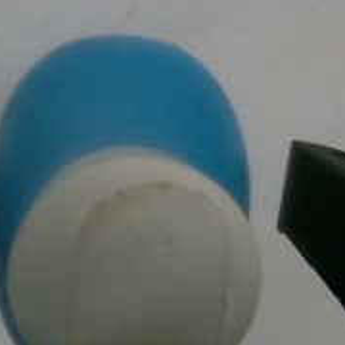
- please estimate depth for point [284, 75]
Measure in inches. Just the number.
= 9.8
- Report the depth value at point [309, 123]. Measure in inches. Just the number.
= 10.1
- Give me the range from the camera to point [131, 33]. Measure in inches. Just the number.
= 8.9
